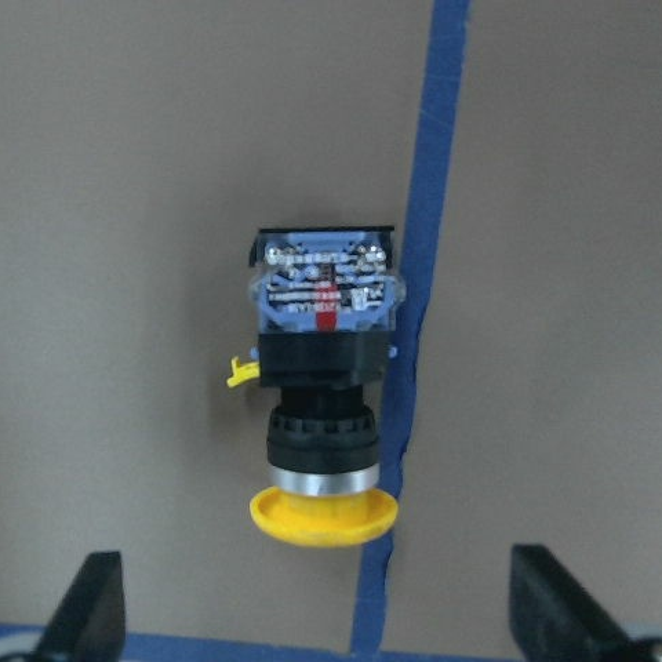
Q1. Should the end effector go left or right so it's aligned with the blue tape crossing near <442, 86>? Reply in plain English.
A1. To reach the blue tape crossing near <442, 86>, the hand has to go right.

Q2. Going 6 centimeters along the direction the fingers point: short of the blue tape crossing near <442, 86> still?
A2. no

